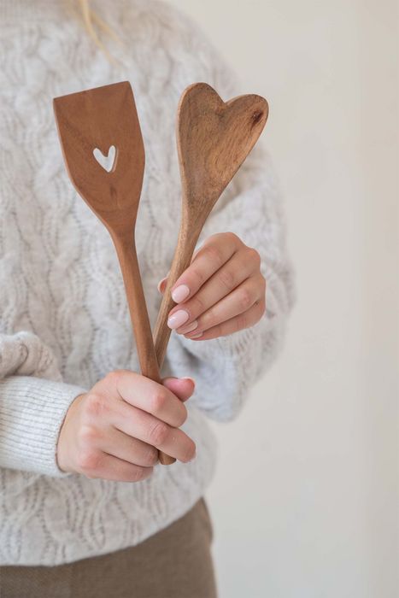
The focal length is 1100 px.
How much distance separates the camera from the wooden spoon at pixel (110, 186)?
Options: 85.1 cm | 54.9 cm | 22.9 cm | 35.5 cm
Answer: 85.1 cm
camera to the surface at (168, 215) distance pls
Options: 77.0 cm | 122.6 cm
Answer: 122.6 cm
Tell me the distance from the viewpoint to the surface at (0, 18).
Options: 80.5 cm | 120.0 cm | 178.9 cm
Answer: 120.0 cm
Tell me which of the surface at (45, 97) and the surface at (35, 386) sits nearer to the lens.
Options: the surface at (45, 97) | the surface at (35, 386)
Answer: the surface at (35, 386)
